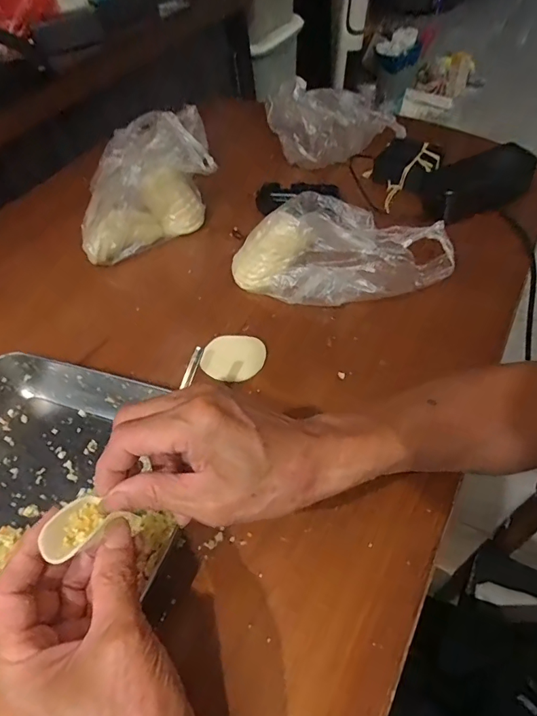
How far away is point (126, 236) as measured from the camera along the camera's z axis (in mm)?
580

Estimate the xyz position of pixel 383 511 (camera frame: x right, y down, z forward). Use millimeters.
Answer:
(89, 118, 344)

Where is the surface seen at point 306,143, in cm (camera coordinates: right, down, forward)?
(5.5, -31.0, 65.6)

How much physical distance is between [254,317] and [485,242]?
277 mm

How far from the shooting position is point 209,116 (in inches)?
41.03

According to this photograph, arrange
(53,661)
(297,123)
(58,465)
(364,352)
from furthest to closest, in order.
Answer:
(297,123), (364,352), (58,465), (53,661)

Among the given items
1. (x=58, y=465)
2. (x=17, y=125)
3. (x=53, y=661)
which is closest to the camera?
(x=53, y=661)

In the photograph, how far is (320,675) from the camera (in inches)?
11.40

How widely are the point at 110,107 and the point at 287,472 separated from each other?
98.7 centimetres

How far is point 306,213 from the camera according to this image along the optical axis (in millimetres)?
506

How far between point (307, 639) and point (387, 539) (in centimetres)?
8.9

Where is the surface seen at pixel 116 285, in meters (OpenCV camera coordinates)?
(-0.205, -0.098, 0.614)

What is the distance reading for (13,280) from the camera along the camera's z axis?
23.31 inches

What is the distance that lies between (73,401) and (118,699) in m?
0.289

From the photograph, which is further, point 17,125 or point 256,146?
point 256,146

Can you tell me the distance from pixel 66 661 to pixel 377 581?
206mm

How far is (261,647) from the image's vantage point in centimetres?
30.2

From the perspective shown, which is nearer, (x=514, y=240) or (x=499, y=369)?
(x=499, y=369)

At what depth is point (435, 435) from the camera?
1.038 feet

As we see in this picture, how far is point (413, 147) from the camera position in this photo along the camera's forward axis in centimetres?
65.9

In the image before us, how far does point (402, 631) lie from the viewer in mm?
301

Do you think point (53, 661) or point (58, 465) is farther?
point (58, 465)

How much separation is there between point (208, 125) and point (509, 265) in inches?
32.24
